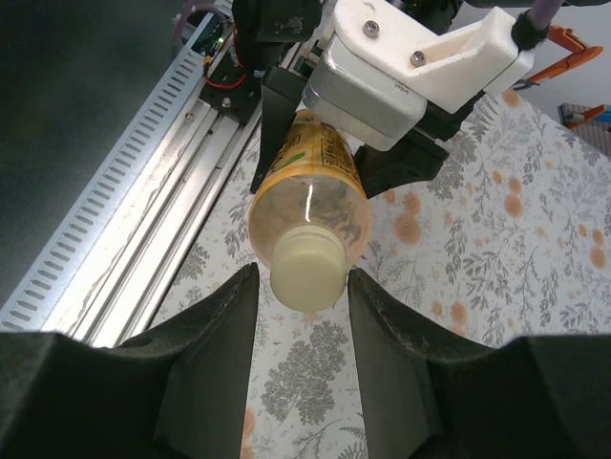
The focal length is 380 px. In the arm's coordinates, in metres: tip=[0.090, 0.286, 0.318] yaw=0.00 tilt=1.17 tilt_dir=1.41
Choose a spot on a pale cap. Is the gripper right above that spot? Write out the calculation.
Pale cap: at (307, 273)
Spot straight below the gripper: (302, 276)
Offset right in the image ≈ -0.001 m
Offset up in the image ≈ 0.000 m
Image right, in the arm's axes = (cos(yaw), sin(yaw)) = (cos(0.00), sin(0.00)) = (1.000, 0.000)
Image up, in the arm's axes = (-sin(yaw), cos(yaw)) = (0.000, 1.000)
Move = offset right × image right + offset up × image up = -0.001 × (1.000, 0.000) + 0.000 × (0.000, 1.000) = (-0.001, 0.000) m
Target = tip + move = (0.090, 0.286) + (-0.001, 0.000) = (0.089, 0.286) m
Distance to move = √((-0.001)² + 0.000²) = 0.001 m
Lined up (within 0.02 m)? 0.001 < 0.02, so yes
